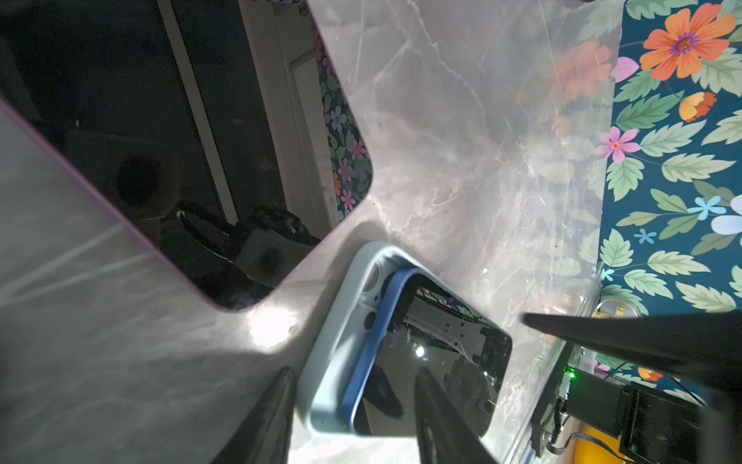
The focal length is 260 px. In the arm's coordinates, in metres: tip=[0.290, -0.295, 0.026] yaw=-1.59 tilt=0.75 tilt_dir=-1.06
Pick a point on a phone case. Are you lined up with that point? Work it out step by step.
Phone case: pixel (342, 346)
Spot straight below the gripper: (337, 368)
Offset right in the image ≈ 0.002 m
Offset up in the image ≈ 0.008 m
Image right, in the arm's axes = (cos(yaw), sin(yaw)) = (cos(-1.59), sin(-1.59)) = (-0.019, -1.000)
Image up, in the arm's axes = (-sin(yaw), cos(yaw)) = (1.000, -0.019)
Move = offset right · image right + offset up · image up = 0.002 · (-0.019, -1.000) + 0.008 · (1.000, -0.019) = (0.008, -0.002) m
Goal = tip + move = (0.290, -0.295) + (0.008, -0.002) = (0.298, -0.297) m
Distance to move = √(0.008² + (-0.002)²) = 0.008 m
Lined up (within 0.02 m)? 0.008 < 0.02, so yes
